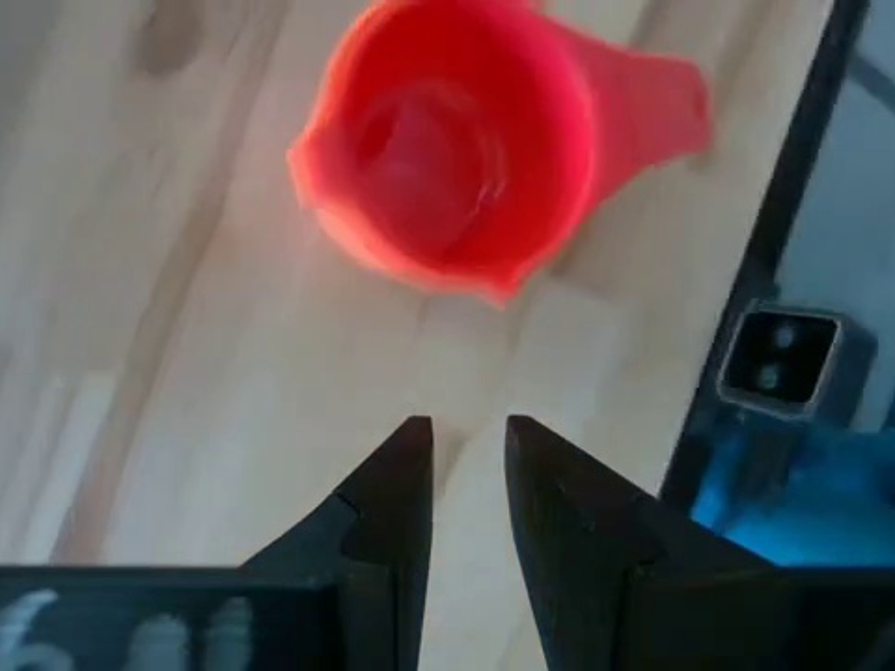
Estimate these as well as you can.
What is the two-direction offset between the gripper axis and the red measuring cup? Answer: 0.014 m right; 0.056 m up.
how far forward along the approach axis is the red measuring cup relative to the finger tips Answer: 0.117 m.
